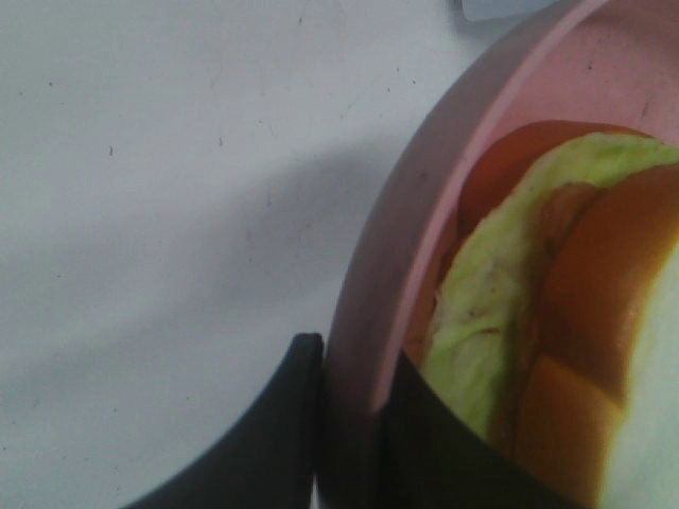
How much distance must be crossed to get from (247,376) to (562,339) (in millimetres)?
237

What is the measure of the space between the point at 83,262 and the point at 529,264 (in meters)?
0.210

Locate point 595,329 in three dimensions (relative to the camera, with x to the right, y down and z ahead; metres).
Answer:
(0.050, 0.018, 0.103)

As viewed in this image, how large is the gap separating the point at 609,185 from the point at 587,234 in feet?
0.058

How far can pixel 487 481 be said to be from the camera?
64 mm

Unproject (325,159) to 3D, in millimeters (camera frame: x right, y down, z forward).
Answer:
(-9, -46, 324)

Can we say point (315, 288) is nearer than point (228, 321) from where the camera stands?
No

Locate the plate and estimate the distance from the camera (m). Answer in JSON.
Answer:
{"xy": [393, 298], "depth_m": 0.085}

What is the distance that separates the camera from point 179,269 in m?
0.278

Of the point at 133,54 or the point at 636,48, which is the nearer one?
the point at 636,48

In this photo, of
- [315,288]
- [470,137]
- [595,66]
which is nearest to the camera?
[470,137]

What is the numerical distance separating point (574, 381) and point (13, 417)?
0.243 meters

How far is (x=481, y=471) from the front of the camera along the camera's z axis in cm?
6.7

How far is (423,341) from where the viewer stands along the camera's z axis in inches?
4.40

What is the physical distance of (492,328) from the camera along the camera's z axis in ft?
0.380

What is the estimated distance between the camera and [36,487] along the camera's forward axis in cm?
25.3

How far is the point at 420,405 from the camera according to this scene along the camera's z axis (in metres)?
0.085

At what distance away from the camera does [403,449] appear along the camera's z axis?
0.239 feet
